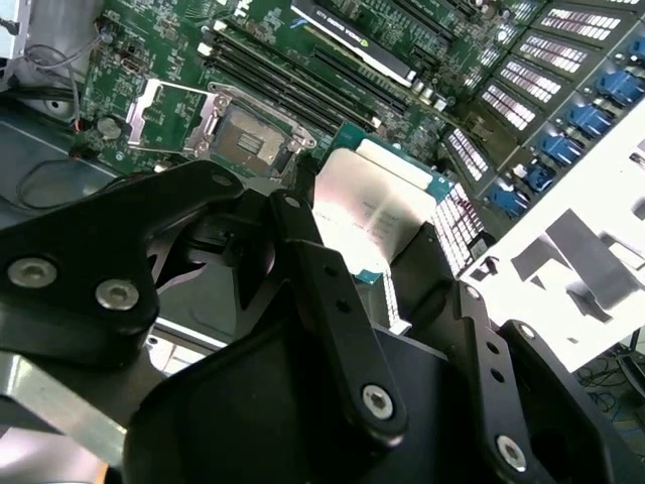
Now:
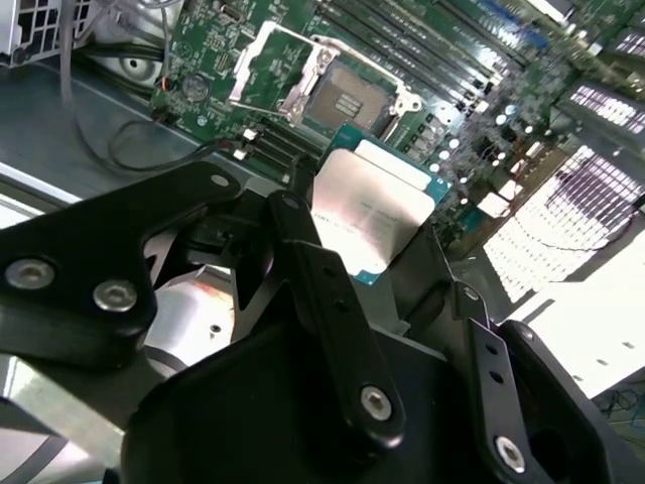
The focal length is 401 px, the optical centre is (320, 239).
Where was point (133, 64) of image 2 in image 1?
[55, 105]
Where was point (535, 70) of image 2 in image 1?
[417, 112]
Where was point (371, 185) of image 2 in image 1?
moved
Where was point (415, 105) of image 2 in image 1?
[311, 143]
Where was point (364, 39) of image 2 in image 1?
[256, 87]
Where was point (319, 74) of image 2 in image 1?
[219, 116]
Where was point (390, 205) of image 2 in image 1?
moved
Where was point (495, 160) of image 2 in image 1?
hidden
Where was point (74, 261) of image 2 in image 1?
on the gripper
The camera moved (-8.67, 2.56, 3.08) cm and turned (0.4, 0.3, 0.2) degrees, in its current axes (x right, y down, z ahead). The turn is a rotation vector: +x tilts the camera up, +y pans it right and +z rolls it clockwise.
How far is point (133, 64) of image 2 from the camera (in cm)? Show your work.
Match in image 1: (55, 105)
Lens distortion: small
Without the rotation = (55, 105) rotated by (-0.4, -0.3, -0.2) degrees = (52, 109)
Shift in x = 52 - 133 = -81 px
Pixels from centre = 52 - 320 = -268 px
Depth = (focal length * move right - pixels from centre * move ahead) / shift = (401 * (-8.67) - (-268) * 3.08) / (-81) = (-3476.67 - (-825.44)) / (-81) = -2651.23 / (-81) = 32.7 cm
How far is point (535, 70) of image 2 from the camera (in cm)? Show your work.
Match in image 1: (417, 112)
Lens distortion: small
Without the rotation = (417, 112) rotated by (-0.4, -0.3, -0.2) degrees = (414, 115)
Shift in x = 414 - 535 = -121 px
Pixels from centre = 414 - 320 = 94 px
Depth = (focal length * move right - pixels from centre * move ahead) / shift = (401 * (-8.67) - 94 * 3.08) / (-121) = (-3476.67 - 289.52) / (-121) = -3766.19 / (-121) = 31.1 cm
